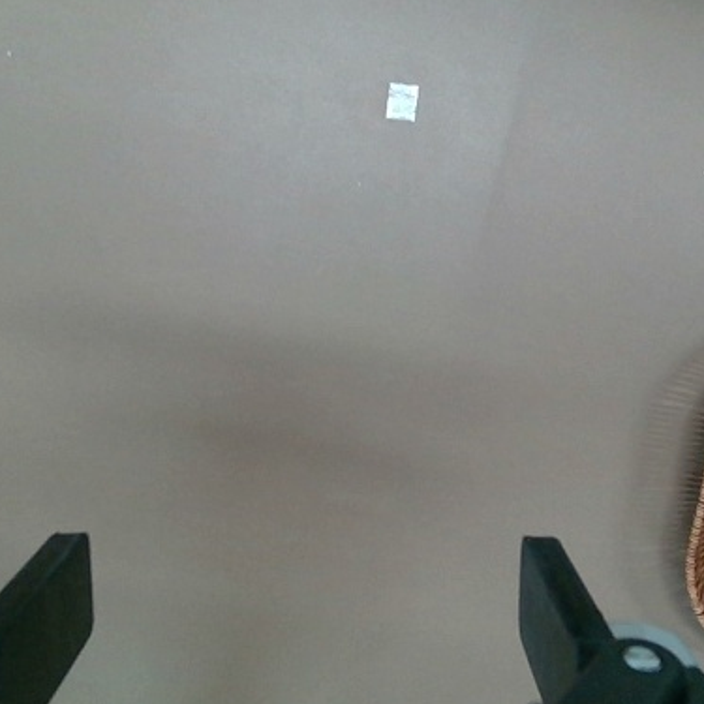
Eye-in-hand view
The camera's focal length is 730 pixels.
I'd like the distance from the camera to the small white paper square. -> 58.6 cm
